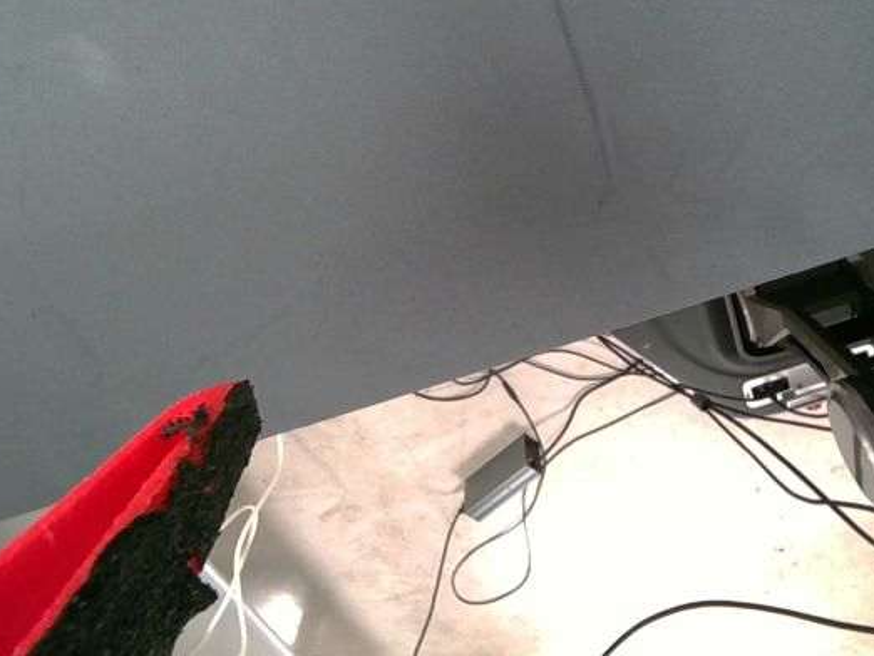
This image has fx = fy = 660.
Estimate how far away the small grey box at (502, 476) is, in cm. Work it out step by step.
Real size ~ 23.6 cm
Edge pixels: (463, 507), (540, 447)
Size in the image = sqrt((540 - 463)**2 + (507 - 447)**2) = 98 px
Depth = focal length * real size / size in the image = 660 * 23.6 / 98 = 158.9 cm
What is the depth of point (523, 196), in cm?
27.9
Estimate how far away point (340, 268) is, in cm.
29.1
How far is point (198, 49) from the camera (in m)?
0.24
